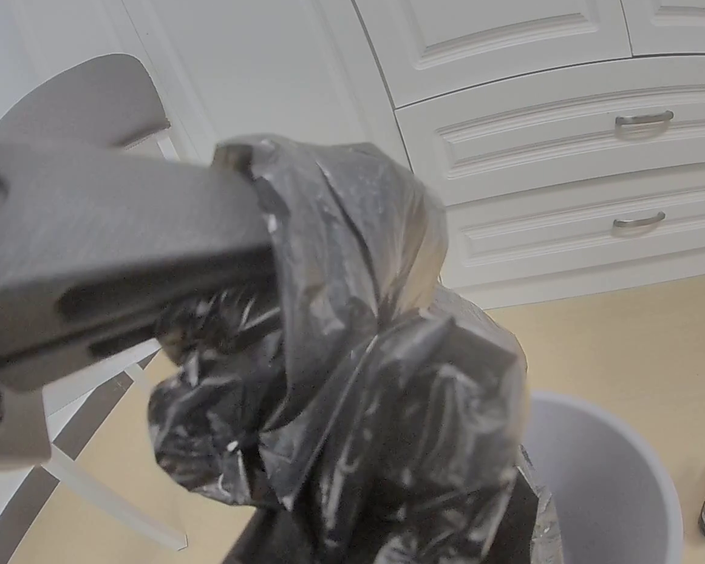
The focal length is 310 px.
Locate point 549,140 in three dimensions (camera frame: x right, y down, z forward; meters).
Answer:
(0.316, -0.222, 0.435)

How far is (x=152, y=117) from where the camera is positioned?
47.9cm

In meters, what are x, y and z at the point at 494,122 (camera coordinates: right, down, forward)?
(0.226, -0.247, 0.443)

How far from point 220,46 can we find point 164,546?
920 millimetres

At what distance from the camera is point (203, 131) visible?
552mm

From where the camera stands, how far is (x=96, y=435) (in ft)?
2.36

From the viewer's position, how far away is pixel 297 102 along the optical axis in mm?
494

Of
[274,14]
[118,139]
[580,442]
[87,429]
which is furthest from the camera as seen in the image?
[87,429]

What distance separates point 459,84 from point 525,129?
0.12 meters

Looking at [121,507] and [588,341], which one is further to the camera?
[588,341]

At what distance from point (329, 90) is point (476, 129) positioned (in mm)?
245

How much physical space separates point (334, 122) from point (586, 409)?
1.707 feet

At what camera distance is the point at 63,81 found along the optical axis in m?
0.38

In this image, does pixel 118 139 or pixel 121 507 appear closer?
pixel 121 507

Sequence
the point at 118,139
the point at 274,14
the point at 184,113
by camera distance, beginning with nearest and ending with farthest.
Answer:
1. the point at 274,14
2. the point at 118,139
3. the point at 184,113

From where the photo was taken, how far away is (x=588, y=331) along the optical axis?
1.723 feet

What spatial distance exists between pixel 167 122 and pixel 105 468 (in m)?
0.87

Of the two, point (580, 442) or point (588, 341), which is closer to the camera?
point (580, 442)

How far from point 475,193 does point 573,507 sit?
466mm

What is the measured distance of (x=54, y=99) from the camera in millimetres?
378

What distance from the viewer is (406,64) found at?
0.43 m

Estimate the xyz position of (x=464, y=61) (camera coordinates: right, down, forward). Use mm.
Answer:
(174, -328, 406)

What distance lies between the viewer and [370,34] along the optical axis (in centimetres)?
40.9
